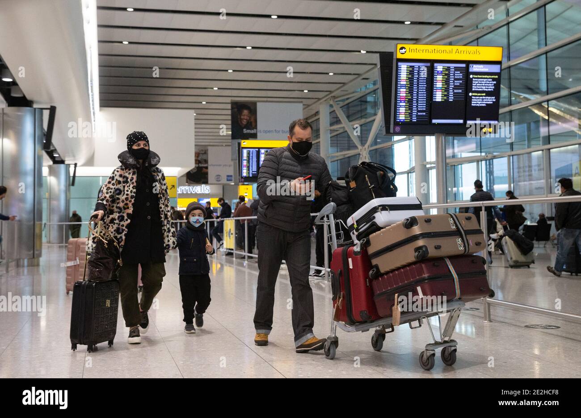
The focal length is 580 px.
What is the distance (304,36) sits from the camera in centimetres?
1881

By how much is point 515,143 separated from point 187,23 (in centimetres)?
1080

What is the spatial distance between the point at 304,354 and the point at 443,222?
4.66ft

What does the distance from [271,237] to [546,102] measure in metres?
15.2

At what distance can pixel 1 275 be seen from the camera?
11.9 metres

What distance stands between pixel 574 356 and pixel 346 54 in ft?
60.3

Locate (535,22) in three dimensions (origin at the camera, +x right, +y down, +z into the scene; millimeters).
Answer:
(7296, -5547, 17406)

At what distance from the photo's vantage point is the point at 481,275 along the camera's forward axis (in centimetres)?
360

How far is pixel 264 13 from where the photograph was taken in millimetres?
16516

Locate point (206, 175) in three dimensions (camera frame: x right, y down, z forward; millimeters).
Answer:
(-5736, -2325, 40031)

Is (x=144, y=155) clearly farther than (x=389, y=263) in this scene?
Yes

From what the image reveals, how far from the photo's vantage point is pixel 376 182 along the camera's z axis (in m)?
4.11

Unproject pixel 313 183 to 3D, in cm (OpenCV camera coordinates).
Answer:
(16, -18, 412)

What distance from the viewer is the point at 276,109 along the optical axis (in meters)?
18.3

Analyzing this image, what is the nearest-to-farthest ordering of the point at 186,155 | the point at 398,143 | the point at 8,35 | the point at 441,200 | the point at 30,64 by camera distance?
the point at 441,200 < the point at 8,35 < the point at 30,64 < the point at 186,155 < the point at 398,143

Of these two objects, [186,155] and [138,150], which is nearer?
[138,150]

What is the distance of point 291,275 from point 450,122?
3.04 m

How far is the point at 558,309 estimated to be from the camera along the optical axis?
610 cm

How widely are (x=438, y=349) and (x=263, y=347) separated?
1282 mm

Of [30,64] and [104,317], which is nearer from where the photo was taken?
[104,317]

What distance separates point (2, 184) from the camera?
44.1 ft

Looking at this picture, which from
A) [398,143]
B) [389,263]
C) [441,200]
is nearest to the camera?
[389,263]

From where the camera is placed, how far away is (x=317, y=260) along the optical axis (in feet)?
33.7
